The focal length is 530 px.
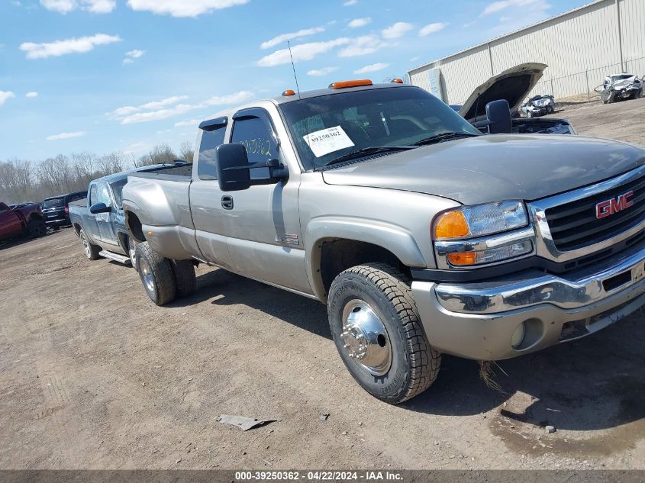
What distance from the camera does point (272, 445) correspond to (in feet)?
10.2

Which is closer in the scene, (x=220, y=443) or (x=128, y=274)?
(x=220, y=443)

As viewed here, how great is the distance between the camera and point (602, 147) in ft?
10.2

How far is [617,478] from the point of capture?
2.34 metres

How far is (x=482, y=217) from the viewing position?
2.60 metres

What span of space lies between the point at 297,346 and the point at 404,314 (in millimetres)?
1811

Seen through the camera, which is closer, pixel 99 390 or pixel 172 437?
pixel 172 437

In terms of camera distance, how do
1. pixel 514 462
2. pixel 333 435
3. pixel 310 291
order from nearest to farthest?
pixel 514 462
pixel 333 435
pixel 310 291

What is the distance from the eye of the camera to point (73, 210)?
11547 mm

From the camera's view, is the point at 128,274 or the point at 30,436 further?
the point at 128,274

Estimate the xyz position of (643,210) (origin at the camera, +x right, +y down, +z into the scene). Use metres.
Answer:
(1.85, -0.18, 3.05)

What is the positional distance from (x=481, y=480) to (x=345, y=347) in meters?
1.19

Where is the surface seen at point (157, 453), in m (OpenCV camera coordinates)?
(-1.02, 1.31, 3.27)

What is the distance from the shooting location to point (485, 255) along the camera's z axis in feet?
8.52

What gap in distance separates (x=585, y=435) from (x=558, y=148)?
5.15 ft

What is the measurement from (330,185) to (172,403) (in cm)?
202

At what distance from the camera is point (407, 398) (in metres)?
3.12

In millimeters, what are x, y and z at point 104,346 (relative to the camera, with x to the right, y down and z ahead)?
(-2258, 1094, 5508)

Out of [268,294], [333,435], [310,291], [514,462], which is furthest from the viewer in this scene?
[268,294]

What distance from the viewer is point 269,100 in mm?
4199

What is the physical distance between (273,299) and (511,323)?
3642mm

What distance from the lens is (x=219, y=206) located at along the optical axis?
15.1 feet

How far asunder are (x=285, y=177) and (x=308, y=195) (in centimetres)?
31
